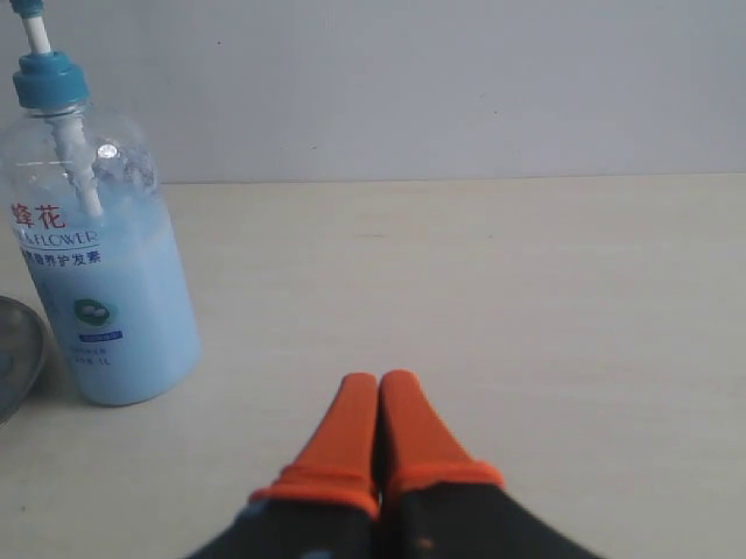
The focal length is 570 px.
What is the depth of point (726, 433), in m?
0.342
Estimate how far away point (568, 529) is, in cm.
29.6
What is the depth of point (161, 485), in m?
0.333
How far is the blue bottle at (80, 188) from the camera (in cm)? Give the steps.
Physical size ≈ 22.0 cm
Edges: (26, 55), (163, 393)
Size in the image = √((163 − 26)² + (393 − 55)²) = 365 px
Depth = focal length × physical size ÷ size in the image = 570 × 22.0 ÷ 365 = 34.4 cm
